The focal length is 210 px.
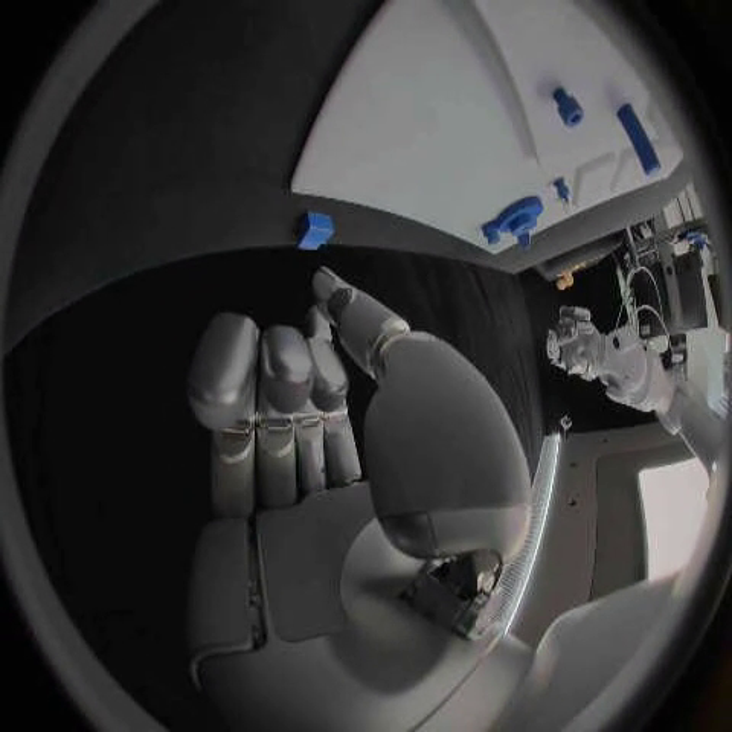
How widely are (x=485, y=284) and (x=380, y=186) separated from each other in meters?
1.590

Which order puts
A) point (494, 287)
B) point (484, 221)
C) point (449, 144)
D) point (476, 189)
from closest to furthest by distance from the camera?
1. point (449, 144)
2. point (476, 189)
3. point (484, 221)
4. point (494, 287)

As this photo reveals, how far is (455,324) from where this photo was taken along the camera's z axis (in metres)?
1.003

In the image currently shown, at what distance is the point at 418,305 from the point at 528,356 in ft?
6.178

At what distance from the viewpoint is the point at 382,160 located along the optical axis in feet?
0.339

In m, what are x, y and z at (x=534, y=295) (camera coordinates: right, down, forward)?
(2.206, -0.712, 2.006)

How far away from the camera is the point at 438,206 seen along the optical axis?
0.529 feet

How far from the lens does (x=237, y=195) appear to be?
98 millimetres

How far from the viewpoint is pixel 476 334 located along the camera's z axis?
1131 mm

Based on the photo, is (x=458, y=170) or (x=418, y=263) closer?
(x=458, y=170)

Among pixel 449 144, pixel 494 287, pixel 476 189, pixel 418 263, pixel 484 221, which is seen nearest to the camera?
pixel 449 144

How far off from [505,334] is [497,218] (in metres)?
1.641

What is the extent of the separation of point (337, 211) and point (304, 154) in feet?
0.211

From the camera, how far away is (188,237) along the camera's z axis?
0.340 feet

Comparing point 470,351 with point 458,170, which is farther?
point 470,351

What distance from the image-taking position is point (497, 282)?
1.540m

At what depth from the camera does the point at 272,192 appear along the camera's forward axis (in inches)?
4.30

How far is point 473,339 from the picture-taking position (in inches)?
43.29

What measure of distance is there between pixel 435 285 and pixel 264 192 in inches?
37.94

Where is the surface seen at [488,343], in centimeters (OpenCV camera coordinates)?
(86.3, -11.5, 122.7)

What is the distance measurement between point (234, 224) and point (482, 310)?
4.805ft

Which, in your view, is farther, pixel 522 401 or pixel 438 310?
pixel 522 401

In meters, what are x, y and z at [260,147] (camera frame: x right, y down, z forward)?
(-0.052, -0.091, 0.077)
